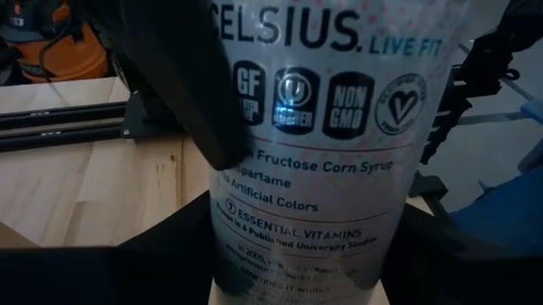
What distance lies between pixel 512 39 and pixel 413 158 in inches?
23.16

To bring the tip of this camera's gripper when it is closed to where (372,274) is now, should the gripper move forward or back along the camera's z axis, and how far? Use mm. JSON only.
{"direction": "back", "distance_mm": 33}

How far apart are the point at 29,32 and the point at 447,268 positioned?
218.5 centimetres

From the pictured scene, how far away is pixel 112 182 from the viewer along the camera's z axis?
394 millimetres

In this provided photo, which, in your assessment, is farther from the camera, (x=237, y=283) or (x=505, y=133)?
(x=505, y=133)

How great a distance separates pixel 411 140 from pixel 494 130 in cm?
226.9

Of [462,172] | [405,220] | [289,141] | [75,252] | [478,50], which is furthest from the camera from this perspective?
[462,172]

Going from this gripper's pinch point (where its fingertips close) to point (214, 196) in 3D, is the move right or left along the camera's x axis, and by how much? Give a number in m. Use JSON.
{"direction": "left", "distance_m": 0.026}

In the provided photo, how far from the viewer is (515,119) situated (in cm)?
189.4

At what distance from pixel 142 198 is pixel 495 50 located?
642 millimetres

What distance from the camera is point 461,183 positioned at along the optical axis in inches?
59.46

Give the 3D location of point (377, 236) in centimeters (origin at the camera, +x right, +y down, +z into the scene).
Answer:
(2.6, 2.1, 6.9)

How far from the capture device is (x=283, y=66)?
50 mm

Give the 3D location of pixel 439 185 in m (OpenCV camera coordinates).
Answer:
(0.240, 0.044, 0.394)

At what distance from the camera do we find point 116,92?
20.92 inches

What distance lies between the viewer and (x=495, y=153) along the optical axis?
5.465 ft

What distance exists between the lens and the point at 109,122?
459mm

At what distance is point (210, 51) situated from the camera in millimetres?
53

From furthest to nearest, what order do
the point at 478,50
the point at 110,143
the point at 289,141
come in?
the point at 478,50
the point at 110,143
the point at 289,141

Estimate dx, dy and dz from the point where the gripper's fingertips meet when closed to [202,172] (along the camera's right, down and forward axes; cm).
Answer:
(-11.6, 0.6, 30.1)

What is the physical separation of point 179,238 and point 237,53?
43mm

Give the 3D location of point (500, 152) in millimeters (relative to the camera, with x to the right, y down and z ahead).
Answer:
(1396, -15, 1673)

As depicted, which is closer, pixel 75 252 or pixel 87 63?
pixel 75 252

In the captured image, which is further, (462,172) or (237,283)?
(462,172)

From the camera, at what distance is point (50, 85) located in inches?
21.35

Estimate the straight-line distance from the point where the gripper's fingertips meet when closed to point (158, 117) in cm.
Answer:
38.8

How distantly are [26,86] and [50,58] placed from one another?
1.473 meters
